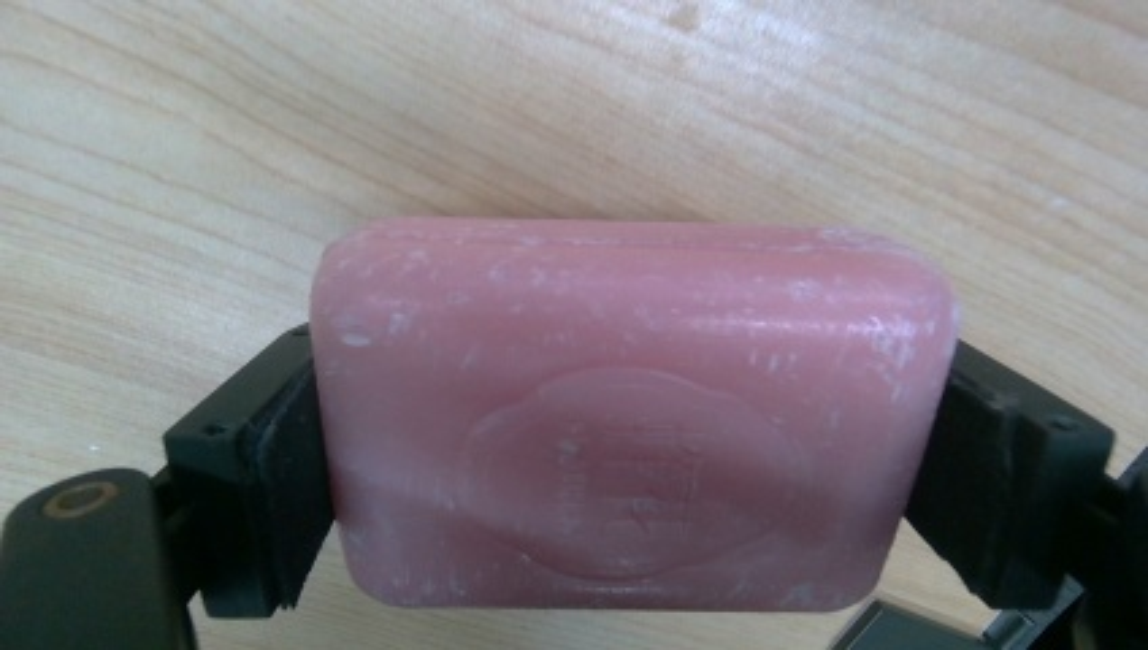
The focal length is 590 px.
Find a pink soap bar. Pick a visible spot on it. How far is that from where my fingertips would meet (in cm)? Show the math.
Where the fingertips would meet: at (619, 358), depth ≈ 11.2 cm
Pink soap bar: at (632, 399), depth ≈ 6.5 cm
Ahead = object depth - fingertip depth = 6.5 - 11.2 = -4.7 cm
Right of the fingertips ≈ -0.2 cm
Down from the fingertips ≈ 0.2 cm
Distance = sqrt(ahead^2 + right^2 + down^2) = sqrt((-4.7)^2 + (-0.2)^2 + 0.2^2) = 4.7 cm
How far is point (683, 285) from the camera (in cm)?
6.2
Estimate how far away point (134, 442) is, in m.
0.120
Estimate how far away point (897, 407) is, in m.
0.067
